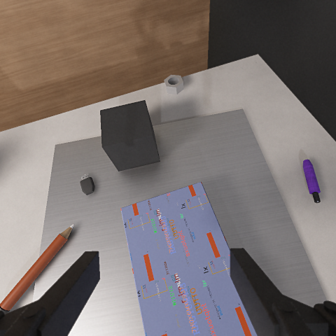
- Please identify which of the plug at [87, 184] and the nut at [173, 80] is nearest the camera.
- The plug.
- Please identify which of the spot at pixel [202, 153] and the box at [183, 266] is nearest the camera.
- The box at [183, 266].
- Please identify which of the spot at pixel [13, 111] and the pen at [34, 271] is nearest the camera.
- The pen at [34, 271].
- Please identify which of the block at [129, 136] and the spot at pixel [319, 40] is nearest the camera.
- The block at [129, 136].
- Please identify which of the spot at pixel [156, 285] and the spot at pixel [110, 220] is nearest the camera.
- The spot at pixel [156, 285].
